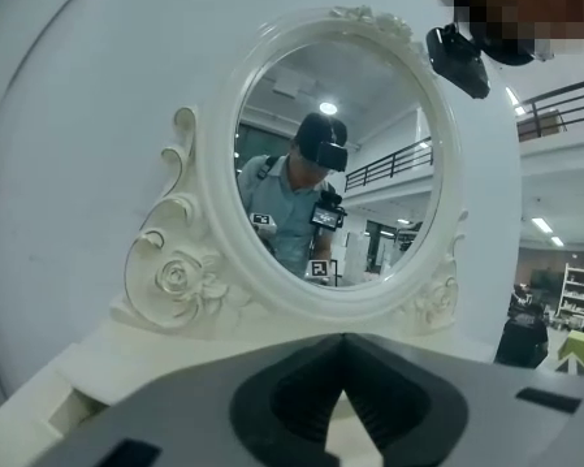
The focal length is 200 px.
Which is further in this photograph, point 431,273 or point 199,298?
point 431,273

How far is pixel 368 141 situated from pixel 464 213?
0.928ft

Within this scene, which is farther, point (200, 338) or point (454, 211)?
point (454, 211)

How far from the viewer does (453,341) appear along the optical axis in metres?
0.37

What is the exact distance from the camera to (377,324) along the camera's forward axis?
12.52 inches

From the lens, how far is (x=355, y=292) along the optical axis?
316 mm

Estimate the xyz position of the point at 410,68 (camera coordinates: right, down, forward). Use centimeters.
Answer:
(25.6, -40.4, 32.8)

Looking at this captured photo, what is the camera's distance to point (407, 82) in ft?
1.13

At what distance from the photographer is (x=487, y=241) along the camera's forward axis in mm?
394

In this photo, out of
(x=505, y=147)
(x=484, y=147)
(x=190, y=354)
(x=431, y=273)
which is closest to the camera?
(x=190, y=354)

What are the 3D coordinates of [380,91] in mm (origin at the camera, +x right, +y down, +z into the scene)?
(175, -313, 341)

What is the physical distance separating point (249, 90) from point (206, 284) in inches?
11.48

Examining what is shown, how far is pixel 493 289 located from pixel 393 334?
0.48 metres

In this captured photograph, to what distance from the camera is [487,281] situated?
1.329ft

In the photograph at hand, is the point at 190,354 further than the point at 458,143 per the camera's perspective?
No

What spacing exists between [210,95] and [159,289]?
0.879 feet

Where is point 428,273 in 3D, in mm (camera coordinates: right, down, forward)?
(269, 82, 324)

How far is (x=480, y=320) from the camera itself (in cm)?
40.8

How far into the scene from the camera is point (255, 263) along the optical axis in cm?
26.5

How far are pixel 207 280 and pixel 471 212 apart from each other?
0.59 metres

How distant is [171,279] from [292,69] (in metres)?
0.39

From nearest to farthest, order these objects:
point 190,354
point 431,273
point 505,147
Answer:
point 190,354 < point 431,273 < point 505,147

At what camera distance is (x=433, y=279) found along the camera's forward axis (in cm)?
33.6
